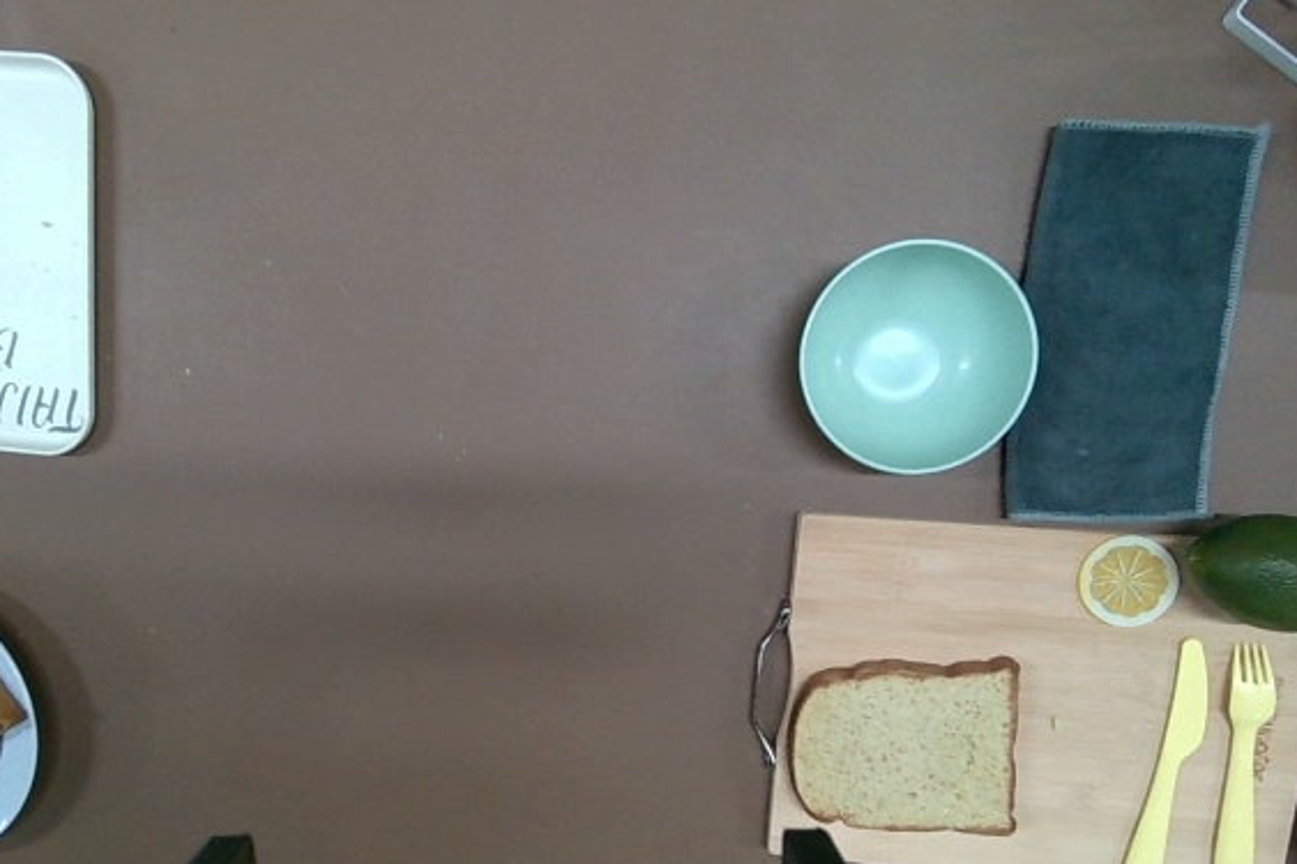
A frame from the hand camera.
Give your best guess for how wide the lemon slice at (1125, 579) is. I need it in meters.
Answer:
about 0.059 meters
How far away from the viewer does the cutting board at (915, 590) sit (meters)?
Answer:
about 0.571 meters
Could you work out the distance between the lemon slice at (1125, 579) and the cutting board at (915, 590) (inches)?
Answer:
about 5.0 inches
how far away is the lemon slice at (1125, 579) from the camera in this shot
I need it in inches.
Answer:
about 21.7 inches
